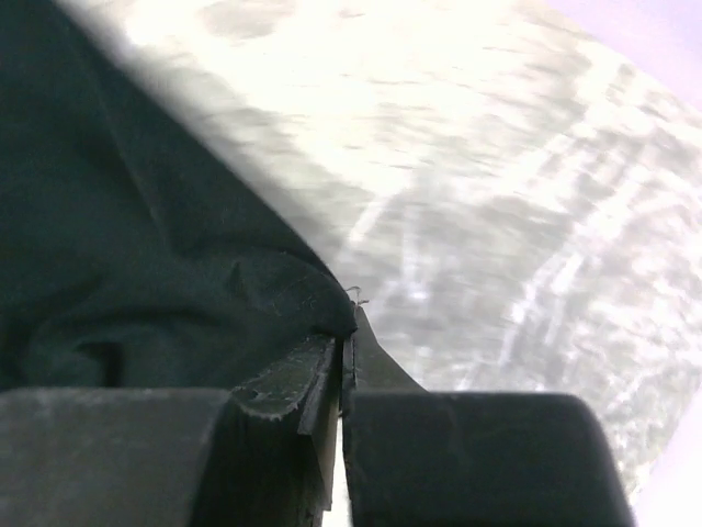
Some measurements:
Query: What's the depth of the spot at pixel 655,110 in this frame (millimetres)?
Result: 214
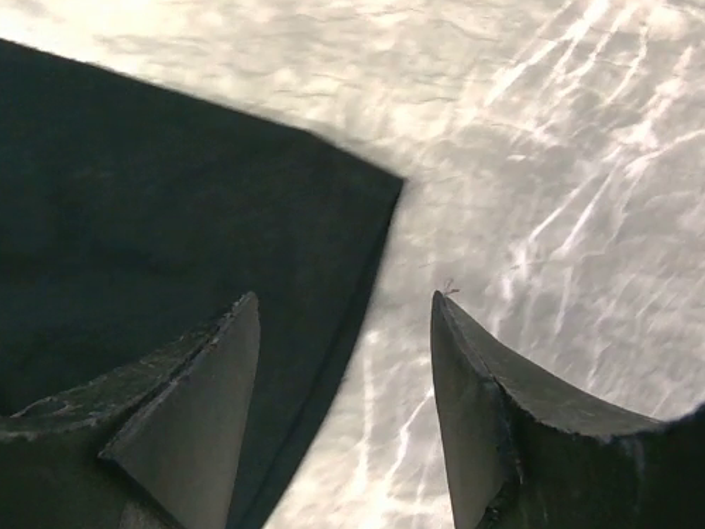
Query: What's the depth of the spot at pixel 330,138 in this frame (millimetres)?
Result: 194
